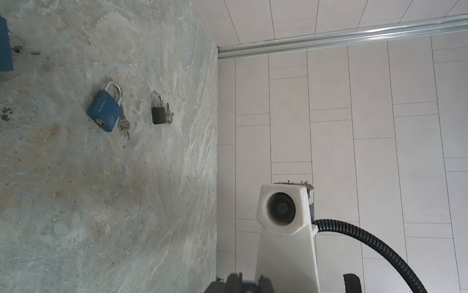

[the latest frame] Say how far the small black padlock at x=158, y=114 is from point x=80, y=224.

0.207 m.

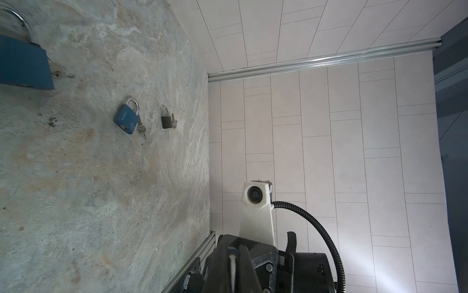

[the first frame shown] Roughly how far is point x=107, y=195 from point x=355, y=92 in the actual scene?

0.751 m.

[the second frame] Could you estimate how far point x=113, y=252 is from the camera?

0.268 m.

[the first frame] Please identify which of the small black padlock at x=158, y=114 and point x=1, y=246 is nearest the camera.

Point x=1, y=246.

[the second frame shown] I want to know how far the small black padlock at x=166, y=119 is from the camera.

0.415 m.

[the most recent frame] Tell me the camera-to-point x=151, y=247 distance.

0.358 m.

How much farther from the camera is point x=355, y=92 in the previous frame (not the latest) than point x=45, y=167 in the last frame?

0.587 m.

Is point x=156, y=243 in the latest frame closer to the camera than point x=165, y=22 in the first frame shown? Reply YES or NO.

YES.

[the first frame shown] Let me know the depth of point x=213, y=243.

0.719 m.

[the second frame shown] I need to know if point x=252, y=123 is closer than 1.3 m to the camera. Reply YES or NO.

YES.

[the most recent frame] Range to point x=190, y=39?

0.628 m.

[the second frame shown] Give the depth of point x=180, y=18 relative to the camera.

0.541 m.

